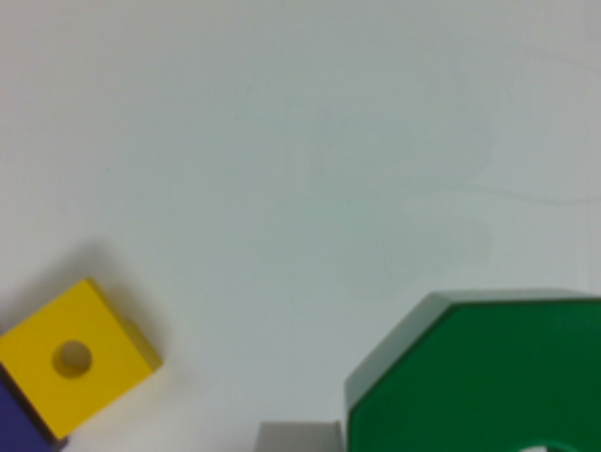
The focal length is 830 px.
range to the spot at pixel (429, 87): 14.1 inches
the spot at pixel (82, 196) distance from viewpoint: 14.5 inches
the spot at pixel (429, 87) ↔ the spot at pixel (161, 342) distance: 6.4 inches
